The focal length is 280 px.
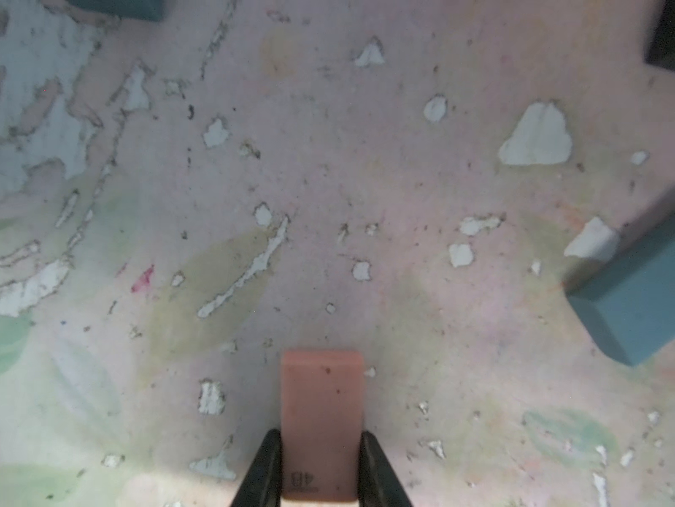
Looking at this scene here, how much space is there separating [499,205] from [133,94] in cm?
10.9

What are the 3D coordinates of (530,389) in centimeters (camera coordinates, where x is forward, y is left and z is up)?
(9.6, -6.2, -4.2)

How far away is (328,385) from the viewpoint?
8.3 centimetres

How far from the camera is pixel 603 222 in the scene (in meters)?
0.091

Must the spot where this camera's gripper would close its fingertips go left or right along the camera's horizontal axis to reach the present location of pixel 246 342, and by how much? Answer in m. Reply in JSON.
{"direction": "left", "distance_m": 0.022}

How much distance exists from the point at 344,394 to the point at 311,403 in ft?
0.033

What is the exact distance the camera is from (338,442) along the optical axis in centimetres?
8.3

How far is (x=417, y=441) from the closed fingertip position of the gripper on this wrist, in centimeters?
3.4

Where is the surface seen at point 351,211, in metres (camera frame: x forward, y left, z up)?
(0.085, -0.004, 0.011)

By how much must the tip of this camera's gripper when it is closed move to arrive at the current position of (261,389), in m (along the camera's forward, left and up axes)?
(-0.004, 0.018, 0.013)

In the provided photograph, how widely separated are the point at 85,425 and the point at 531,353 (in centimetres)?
14.7

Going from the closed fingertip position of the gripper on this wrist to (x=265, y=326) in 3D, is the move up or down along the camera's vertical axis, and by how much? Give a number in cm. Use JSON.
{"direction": "up", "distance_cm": 3.3}

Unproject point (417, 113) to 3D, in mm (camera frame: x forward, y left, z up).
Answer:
(83, -22, 37)

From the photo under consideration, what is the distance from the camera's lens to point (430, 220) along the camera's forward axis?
0.087m

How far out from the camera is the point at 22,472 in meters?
0.086

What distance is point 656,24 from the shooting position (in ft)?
0.281

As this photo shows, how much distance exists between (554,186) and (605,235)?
0.022 metres

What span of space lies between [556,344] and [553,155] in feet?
0.178

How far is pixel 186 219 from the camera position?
81 mm

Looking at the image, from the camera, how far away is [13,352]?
0.267 ft

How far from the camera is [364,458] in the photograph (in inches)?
3.09

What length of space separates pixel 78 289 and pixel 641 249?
16.9 centimetres
